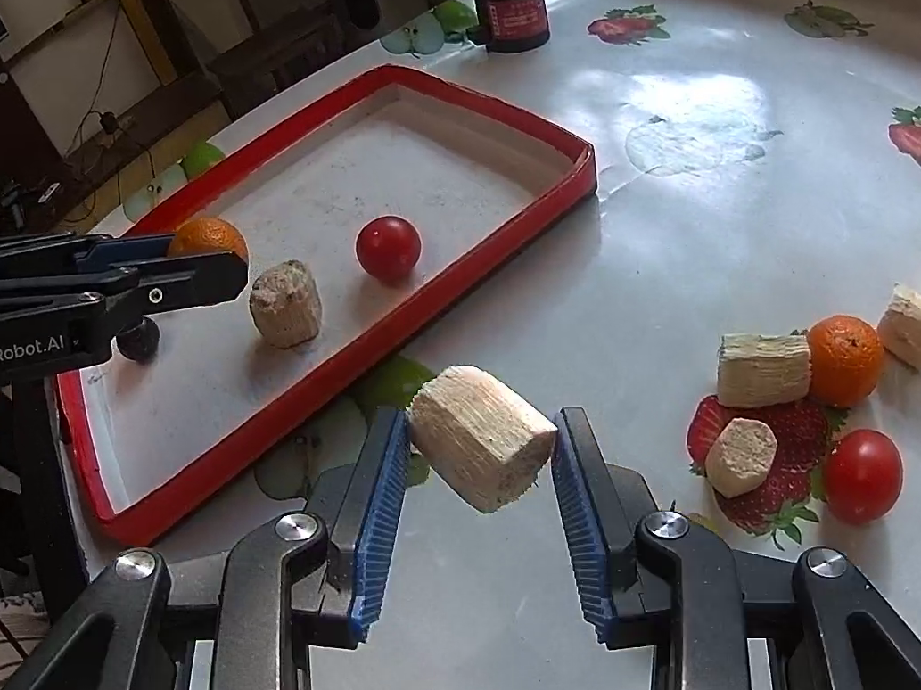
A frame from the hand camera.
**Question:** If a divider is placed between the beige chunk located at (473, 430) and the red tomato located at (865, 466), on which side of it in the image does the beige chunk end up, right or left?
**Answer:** Left.

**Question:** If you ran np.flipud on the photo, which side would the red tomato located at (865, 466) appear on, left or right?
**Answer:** Right.

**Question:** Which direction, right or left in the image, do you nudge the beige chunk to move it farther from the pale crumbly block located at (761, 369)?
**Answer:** Left.

